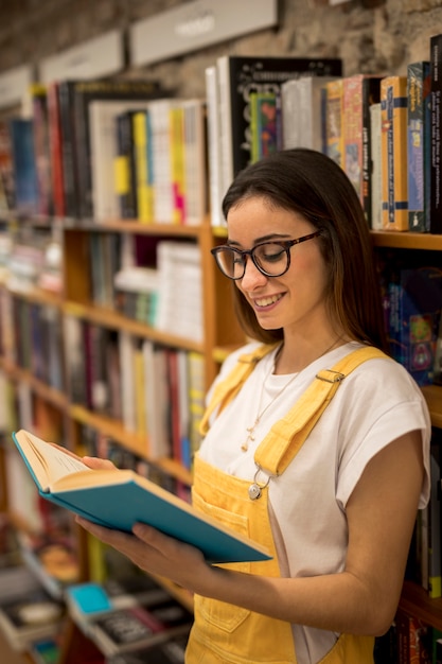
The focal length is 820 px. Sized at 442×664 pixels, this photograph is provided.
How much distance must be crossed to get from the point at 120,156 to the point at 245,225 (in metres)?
1.20

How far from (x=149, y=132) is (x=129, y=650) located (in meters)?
1.43

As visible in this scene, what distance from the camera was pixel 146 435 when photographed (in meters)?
2.54

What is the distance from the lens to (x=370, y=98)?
1.47 metres

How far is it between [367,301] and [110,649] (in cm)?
137

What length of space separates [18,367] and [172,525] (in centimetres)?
263

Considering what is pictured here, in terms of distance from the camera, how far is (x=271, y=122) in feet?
5.65

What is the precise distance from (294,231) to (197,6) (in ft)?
4.72

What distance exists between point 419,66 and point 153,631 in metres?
1.71

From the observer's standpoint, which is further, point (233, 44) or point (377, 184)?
point (233, 44)

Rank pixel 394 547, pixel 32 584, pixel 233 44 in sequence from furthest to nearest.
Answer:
pixel 32 584
pixel 233 44
pixel 394 547

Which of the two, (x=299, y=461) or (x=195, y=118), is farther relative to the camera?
(x=195, y=118)

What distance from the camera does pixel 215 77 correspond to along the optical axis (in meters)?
1.78

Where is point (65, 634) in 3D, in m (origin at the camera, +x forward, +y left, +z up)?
(2.68, 0.51, -0.99)

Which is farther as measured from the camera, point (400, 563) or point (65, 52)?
point (65, 52)

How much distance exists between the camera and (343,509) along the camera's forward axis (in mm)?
1296

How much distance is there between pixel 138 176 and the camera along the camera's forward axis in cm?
239

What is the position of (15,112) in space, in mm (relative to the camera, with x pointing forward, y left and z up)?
(4273, 1074, 1143)

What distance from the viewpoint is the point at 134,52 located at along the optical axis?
2.96m

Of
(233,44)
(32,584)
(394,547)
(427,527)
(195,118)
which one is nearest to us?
(394,547)

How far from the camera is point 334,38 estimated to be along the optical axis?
2.01m

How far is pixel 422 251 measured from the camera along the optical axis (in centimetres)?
159

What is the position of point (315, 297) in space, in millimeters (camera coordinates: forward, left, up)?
(1385, -160, 58)
